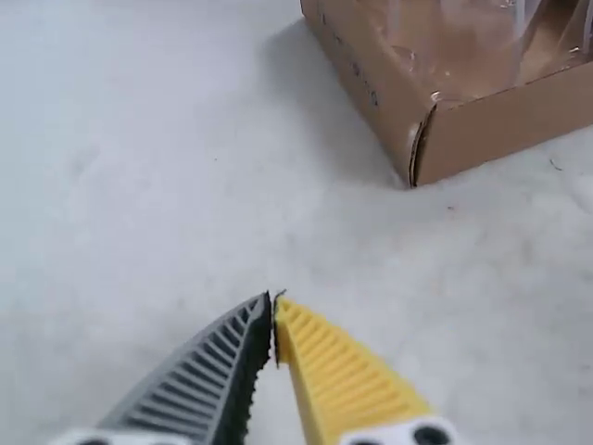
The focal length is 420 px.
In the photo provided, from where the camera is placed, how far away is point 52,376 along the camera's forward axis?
177 mm

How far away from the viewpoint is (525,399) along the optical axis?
0.155m

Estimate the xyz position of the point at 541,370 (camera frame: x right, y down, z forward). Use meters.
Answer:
(0.092, 0.056, 0.159)

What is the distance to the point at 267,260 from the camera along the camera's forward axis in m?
0.193

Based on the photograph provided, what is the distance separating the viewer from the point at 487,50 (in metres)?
0.245

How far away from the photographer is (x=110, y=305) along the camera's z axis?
19.0 cm

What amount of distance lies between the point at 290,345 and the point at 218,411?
1.28 inches

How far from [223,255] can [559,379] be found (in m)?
0.145

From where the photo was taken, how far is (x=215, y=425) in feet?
0.262

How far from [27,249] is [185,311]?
9.4cm

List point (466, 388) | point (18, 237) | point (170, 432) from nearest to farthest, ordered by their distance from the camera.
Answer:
point (170, 432)
point (466, 388)
point (18, 237)

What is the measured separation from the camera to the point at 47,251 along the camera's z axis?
20.9 cm

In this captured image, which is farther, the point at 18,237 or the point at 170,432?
the point at 18,237

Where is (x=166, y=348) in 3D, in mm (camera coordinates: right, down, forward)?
(-56, 53, 178)

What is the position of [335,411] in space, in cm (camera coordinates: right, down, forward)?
(0.8, 3.8, 8.6)

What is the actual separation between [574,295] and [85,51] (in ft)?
1.046

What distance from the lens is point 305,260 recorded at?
0.628ft

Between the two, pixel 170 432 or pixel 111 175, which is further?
pixel 111 175

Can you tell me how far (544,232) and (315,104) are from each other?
13.3 cm

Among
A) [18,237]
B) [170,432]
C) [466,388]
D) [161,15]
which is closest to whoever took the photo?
[170,432]

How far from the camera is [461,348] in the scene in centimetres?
16.6

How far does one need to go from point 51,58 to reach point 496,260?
304mm

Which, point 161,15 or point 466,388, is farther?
point 161,15
